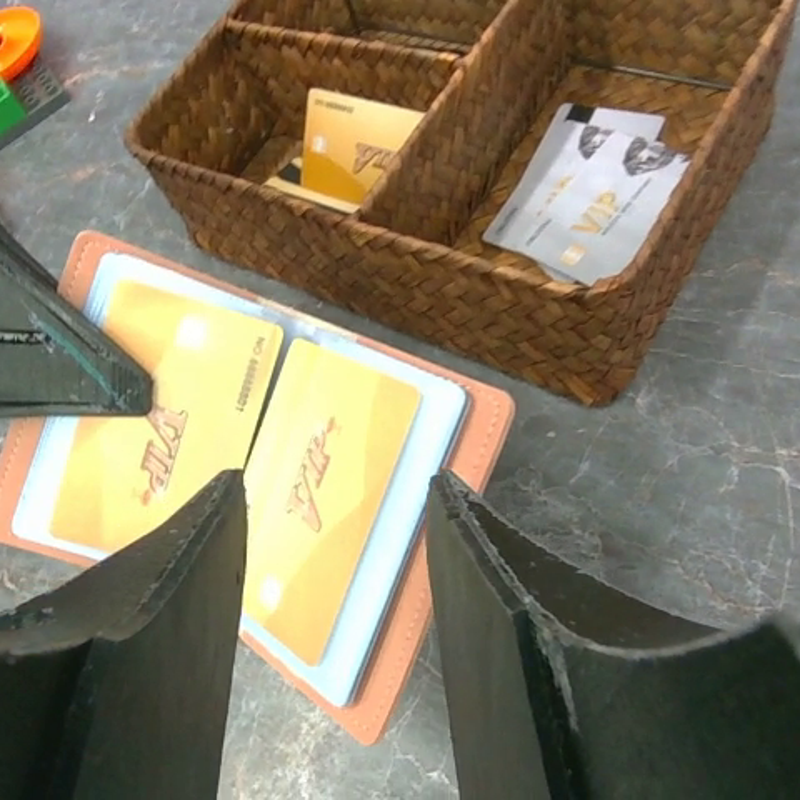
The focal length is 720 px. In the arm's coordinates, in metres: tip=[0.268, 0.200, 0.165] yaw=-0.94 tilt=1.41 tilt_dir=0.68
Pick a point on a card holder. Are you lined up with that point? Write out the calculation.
Card holder: pixel (364, 717)
Going straight down, the gripper lands at: (396, 560)
Offset right in the image ≈ -0.016 m
Offset up in the image ≈ -0.037 m
Image right, in the arm's axes = (cos(yaw), sin(yaw)) = (cos(-0.94), sin(-0.94)) = (0.590, -0.808)
Image up, in the arm's axes = (-sin(yaw), cos(yaw)) = (0.808, 0.590)
Move = offset right * image right + offset up * image up = -0.016 * (0.590, -0.808) + (-0.037) * (0.808, 0.590) = (-0.039, -0.009) m
Goal = tip + move = (0.268, 0.200) + (-0.039, -0.009) = (0.229, 0.191) m
Distance to move = sqrt((-0.039)^2 + (-0.009)^2) = 0.040 m
Lined up (within 0.02 m)? 0.040 >= 0.02, so no
